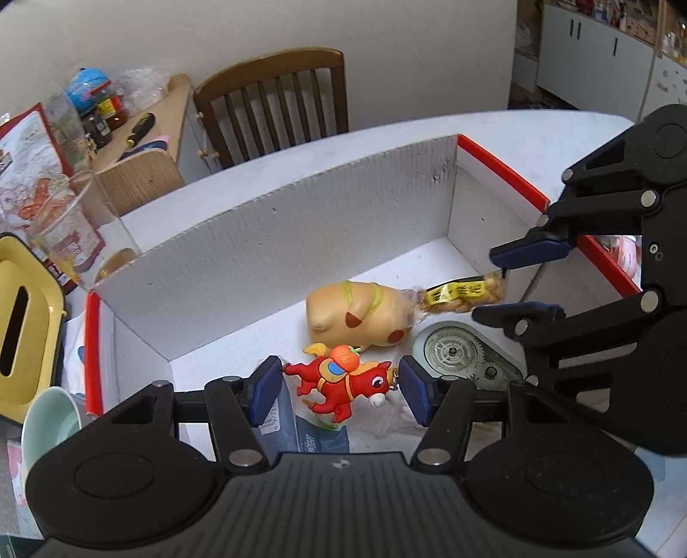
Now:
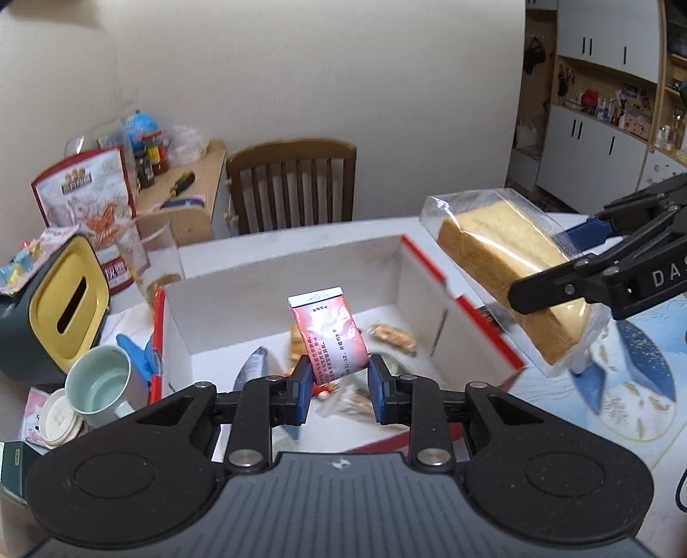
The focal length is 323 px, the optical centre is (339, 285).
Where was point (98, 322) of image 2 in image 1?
[56, 335]
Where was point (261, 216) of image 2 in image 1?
[244, 145]
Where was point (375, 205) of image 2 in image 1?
[373, 114]
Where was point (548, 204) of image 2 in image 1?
[550, 105]
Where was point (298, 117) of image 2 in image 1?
[269, 30]
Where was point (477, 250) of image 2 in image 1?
out of view
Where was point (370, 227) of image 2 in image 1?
[385, 134]
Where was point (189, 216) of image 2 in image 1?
[149, 164]
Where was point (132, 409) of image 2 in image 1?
hidden
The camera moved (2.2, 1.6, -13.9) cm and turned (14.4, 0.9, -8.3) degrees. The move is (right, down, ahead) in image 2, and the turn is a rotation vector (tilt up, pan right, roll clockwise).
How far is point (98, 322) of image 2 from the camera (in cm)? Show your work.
Match in image 1: (56, 335)
Lens distortion: too large to triangulate
Estimated depth ≈ 36.3 cm
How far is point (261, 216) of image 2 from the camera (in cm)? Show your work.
Match in image 1: (244, 145)
Lens distortion: too large to triangulate
Estimated depth ≈ 114.5 cm
